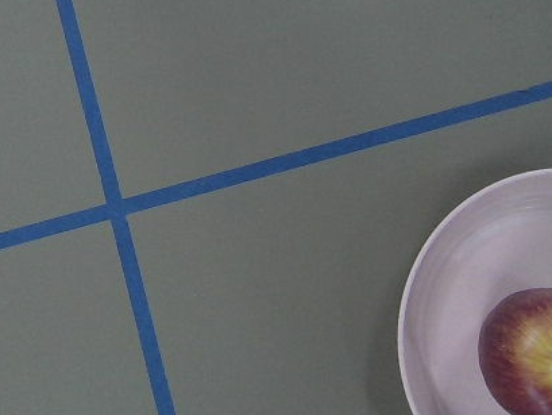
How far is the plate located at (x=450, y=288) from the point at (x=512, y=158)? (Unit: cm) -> Estimated: 9.2 centimetres.
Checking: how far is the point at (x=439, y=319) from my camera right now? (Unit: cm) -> Around 39.1 centimetres.
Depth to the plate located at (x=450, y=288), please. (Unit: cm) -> That's 39.2 centimetres.
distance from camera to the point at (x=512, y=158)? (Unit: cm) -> 40.4 centimetres from the camera.
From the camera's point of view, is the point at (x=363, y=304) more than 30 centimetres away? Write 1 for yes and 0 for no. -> 1
